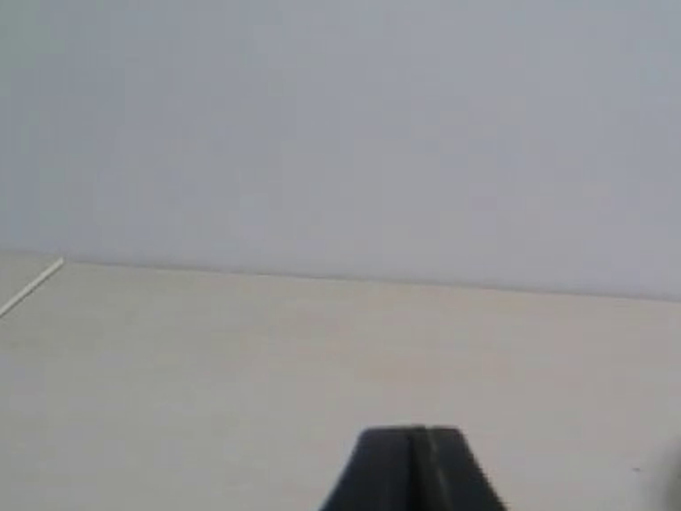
whats closer to the camera the spot at pixel (x=15, y=245) or the spot at pixel (x=624, y=481) Answer: spot at pixel (x=624, y=481)
Looking at this photo, is the spot at pixel (x=463, y=226) or the spot at pixel (x=413, y=388) farther from where the picture was taken? Answer: spot at pixel (x=463, y=226)
Is it the spot at pixel (x=163, y=338) or the spot at pixel (x=59, y=202) that's farther from the camera? Answer: spot at pixel (x=59, y=202)
Estimate the camera's range to the spot at pixel (x=159, y=29). (Unit: centimeters) Leave out the unit. Answer: 65.3
Could you work out the distance between the spot at pixel (x=413, y=388) and the spot at pixel (x=15, y=245) in centimeters? Leave out the unit. Answer: 38.3
